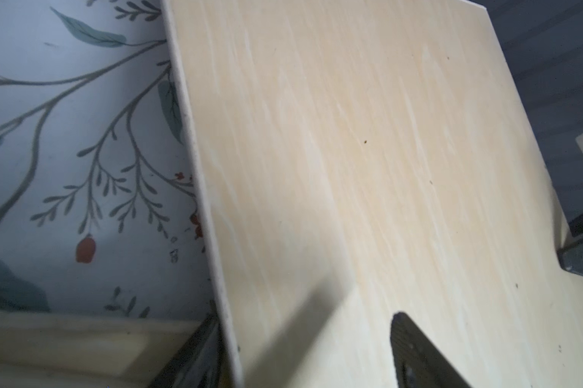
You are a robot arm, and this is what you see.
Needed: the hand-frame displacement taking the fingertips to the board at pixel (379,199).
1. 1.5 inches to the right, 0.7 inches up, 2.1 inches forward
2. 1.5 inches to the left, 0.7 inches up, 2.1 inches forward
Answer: 1.
